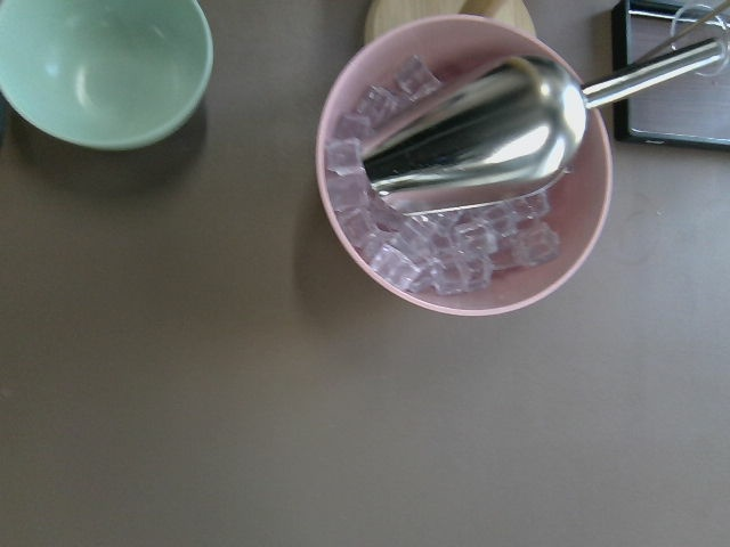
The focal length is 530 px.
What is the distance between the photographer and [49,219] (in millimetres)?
379

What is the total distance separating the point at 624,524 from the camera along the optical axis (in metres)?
0.423

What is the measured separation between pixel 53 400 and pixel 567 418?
38.6 centimetres

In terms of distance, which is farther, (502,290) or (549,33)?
(549,33)

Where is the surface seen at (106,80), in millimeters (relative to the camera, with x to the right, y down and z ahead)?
(-187, -138, 379)

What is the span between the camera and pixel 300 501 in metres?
0.384

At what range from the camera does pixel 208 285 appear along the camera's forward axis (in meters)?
0.392

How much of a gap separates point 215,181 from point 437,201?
172 mm

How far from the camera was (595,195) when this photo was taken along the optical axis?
0.367m

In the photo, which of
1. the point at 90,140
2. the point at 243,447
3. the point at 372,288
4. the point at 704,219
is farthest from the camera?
the point at 704,219

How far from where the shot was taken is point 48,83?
0.360 meters

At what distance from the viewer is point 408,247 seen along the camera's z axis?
36.4 centimetres

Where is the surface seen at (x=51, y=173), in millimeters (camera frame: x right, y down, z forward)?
(-229, -71, 383)

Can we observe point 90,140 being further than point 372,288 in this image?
No

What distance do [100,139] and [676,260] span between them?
0.474m

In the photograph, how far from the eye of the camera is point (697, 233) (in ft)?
1.532

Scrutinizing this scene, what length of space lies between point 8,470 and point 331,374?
22.7 centimetres

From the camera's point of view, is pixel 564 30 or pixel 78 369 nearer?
pixel 78 369

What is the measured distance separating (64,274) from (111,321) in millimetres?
48

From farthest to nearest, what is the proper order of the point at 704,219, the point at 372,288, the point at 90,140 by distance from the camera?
1. the point at 704,219
2. the point at 372,288
3. the point at 90,140

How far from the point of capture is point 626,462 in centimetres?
43.0

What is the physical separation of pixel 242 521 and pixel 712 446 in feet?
1.275

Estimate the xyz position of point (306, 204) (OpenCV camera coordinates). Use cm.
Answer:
(-4.7, -5.3, 41.2)
